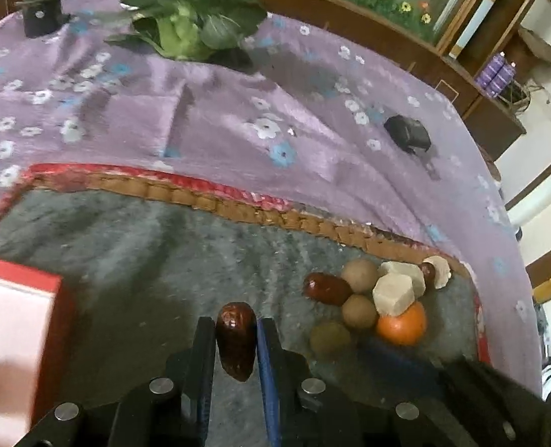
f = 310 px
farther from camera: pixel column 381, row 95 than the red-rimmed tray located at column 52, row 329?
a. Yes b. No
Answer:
a
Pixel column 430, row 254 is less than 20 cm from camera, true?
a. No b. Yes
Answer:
a
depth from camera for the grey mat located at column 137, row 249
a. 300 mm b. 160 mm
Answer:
b
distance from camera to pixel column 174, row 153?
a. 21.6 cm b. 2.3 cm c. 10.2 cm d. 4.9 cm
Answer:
a
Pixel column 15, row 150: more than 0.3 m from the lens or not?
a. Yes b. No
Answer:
b
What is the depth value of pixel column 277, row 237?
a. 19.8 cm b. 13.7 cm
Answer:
a
